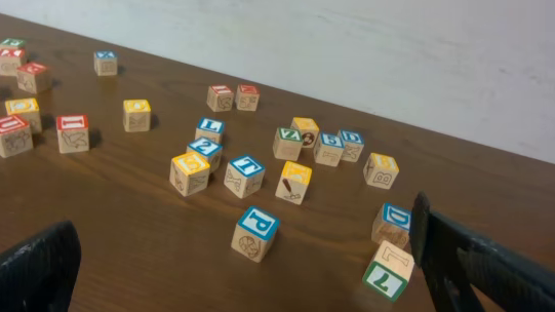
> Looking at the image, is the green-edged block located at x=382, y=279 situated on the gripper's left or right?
right
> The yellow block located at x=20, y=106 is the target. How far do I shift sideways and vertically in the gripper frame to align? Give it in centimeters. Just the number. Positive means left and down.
(24.9, 6.2)
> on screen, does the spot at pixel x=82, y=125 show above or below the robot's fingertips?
above
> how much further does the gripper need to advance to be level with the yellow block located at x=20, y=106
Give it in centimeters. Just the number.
27.1
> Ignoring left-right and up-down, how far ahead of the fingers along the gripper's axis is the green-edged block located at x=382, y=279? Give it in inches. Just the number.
5.2
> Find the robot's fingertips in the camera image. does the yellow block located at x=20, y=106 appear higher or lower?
higher
